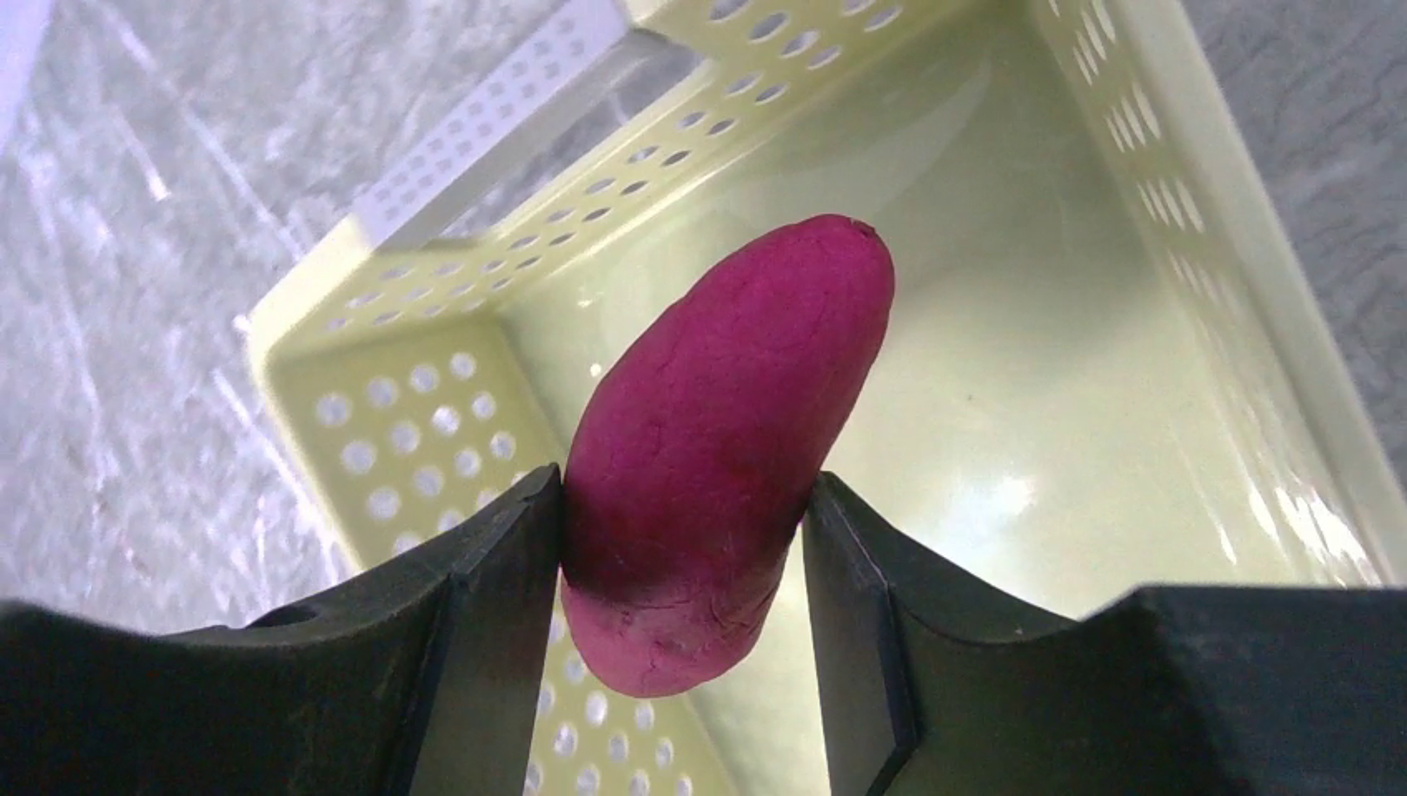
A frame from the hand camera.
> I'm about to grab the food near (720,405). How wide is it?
approx. 1.7 in
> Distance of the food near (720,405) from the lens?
approx. 4.7 in
